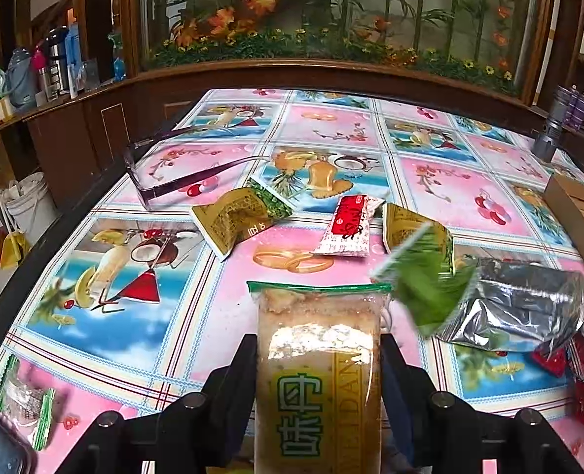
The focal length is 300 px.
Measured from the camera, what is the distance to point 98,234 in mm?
231

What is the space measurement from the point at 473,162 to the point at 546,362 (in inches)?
11.72

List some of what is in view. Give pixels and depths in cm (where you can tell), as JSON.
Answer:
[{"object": "yellow-green cracker packet", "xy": [317, 399], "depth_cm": 9.6}, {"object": "green packet", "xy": [423, 276]}, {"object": "table", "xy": [458, 197], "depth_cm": 27.6}, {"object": "silver foil packet", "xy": [517, 308], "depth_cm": 13.2}]

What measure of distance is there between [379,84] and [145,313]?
48.56 inches

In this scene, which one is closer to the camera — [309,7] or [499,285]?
[499,285]

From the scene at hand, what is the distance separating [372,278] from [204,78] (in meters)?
1.202

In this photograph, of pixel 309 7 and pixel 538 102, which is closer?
pixel 309 7

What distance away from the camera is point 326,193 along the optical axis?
10.62 inches

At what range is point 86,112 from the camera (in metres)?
1.013

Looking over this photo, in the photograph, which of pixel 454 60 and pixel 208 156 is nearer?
pixel 208 156

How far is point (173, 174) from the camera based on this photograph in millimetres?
303

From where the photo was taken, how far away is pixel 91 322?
163mm

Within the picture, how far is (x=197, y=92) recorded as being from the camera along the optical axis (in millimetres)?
1129

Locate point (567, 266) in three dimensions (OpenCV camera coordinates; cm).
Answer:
(26.3, 2.2, 20.0)

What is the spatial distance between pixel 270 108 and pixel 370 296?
0.409 m

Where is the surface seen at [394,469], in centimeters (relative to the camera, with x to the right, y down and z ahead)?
(4.5, 10.5, 10.2)

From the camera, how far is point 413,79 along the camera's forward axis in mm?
1070

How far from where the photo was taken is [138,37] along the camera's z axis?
0.992 m
